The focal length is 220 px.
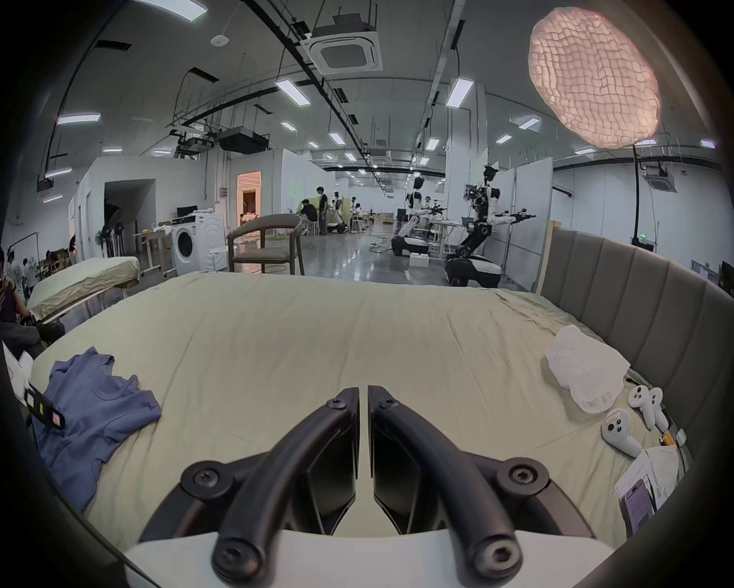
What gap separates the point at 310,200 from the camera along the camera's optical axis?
20.883 ft

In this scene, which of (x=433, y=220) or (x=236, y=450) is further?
(x=433, y=220)

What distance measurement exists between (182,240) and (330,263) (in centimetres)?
230.6

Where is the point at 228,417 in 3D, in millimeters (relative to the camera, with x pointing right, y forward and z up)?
(-220, 262, -193)

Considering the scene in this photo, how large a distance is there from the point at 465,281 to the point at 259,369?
7.970 feet

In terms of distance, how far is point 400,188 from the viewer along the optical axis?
6875mm

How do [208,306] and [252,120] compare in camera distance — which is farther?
[252,120]

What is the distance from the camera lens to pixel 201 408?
0.26 metres

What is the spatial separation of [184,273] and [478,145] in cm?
703.5

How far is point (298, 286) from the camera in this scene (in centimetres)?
84.6

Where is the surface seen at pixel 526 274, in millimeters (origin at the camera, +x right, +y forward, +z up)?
(2117, 2381, 270)

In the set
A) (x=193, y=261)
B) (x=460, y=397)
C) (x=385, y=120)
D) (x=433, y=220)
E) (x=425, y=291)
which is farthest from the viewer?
(x=385, y=120)

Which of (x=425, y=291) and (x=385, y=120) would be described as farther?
(x=385, y=120)

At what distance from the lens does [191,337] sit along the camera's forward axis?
43.8 cm

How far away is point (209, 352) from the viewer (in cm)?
39.9

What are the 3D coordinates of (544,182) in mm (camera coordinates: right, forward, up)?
(2131, 1801, 1346)

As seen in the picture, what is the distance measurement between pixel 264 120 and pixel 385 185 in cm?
488.3

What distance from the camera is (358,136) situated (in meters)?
6.68

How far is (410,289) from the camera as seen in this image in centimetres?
87.3

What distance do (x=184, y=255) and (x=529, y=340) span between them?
11.590ft

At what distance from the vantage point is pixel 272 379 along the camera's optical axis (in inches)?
14.21

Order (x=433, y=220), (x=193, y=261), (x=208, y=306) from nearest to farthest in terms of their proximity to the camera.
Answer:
(x=208, y=306)
(x=193, y=261)
(x=433, y=220)

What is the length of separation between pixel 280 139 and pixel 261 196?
2.29 meters
